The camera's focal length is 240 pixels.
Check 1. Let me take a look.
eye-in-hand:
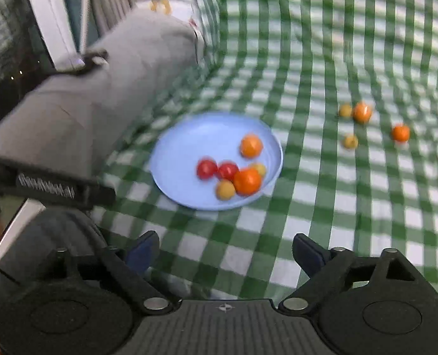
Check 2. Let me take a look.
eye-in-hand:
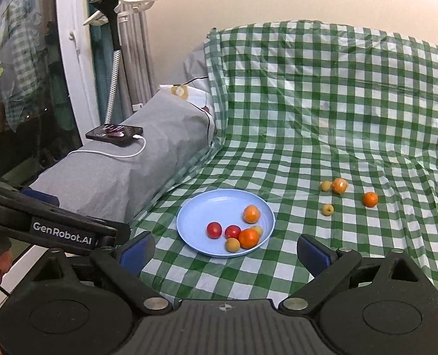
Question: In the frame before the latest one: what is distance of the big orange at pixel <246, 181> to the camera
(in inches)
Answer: roughly 12 inches

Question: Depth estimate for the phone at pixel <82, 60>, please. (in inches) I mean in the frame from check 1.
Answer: roughly 13 inches

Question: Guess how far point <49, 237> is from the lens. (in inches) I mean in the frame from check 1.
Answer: roughly 9 inches

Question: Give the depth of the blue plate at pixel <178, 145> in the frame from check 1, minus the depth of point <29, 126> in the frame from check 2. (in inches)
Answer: -28 inches

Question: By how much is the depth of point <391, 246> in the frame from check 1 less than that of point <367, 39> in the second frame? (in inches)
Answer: 13 inches

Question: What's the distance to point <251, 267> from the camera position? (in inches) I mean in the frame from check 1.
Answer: roughly 10 inches

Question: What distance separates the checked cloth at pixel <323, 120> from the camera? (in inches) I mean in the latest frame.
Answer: roughly 28 inches

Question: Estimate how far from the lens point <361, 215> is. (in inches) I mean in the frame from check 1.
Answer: roughly 11 inches

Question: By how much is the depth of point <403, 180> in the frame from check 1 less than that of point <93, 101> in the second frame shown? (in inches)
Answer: 29 inches

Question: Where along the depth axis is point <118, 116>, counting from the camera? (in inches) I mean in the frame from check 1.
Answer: roughly 15 inches

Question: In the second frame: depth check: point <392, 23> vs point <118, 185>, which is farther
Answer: point <392, 23>

